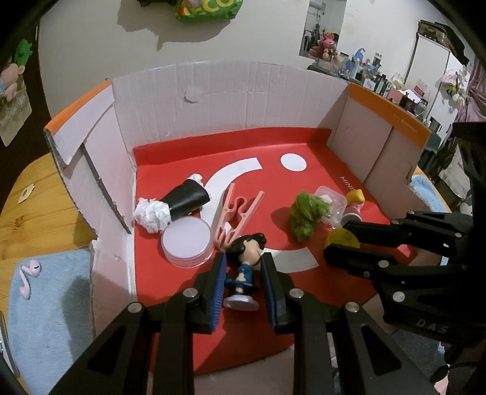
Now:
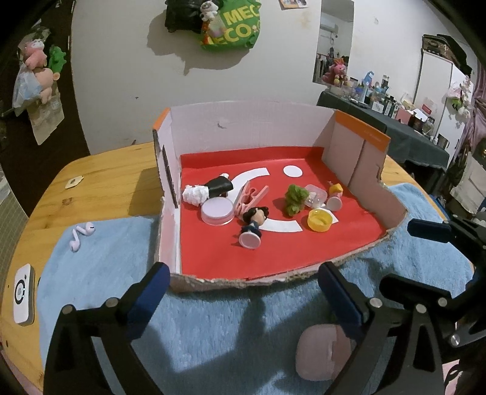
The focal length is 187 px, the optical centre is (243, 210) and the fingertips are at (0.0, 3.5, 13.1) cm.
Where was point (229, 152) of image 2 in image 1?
[204, 137]
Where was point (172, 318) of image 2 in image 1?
out of view
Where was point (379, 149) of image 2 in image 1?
[414, 143]
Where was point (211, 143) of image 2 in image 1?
[176, 126]
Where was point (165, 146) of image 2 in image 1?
[93, 145]
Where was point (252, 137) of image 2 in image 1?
[236, 114]
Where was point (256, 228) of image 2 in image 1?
[249, 279]
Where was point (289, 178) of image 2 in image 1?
[290, 173]
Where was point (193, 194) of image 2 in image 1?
[146, 219]
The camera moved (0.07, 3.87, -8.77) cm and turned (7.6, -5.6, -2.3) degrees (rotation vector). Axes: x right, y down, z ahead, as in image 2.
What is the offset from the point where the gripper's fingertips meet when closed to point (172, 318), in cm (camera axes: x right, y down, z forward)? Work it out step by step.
Match in image 1: out of view, so can't triangulate
Estimated depth ≈ 13.7 cm
Right of the camera ≈ -6.3 cm
Down from the camera ≈ 9.6 cm
From the fingertips = (right, down, depth) − fingertips = (-6.3, 9.6, 13.7) − (0.0, 3.5, 13.1) = (-6.3, 6.1, 0.6) cm
Between the fingers? no
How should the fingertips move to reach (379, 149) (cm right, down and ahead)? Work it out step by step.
Match in image 1: (414, 143)
Lens distortion: too large to triangulate
Estimated depth ≈ 19.8 cm
Right of the camera ≈ 18.9 cm
Down from the camera ≈ -8.4 cm
From the fingertips = (right, down, depth) − fingertips = (18.9, -8.4, 19.8) − (0.0, 3.5, 13.1) = (18.9, -11.9, 6.7) cm
Between the fingers? no
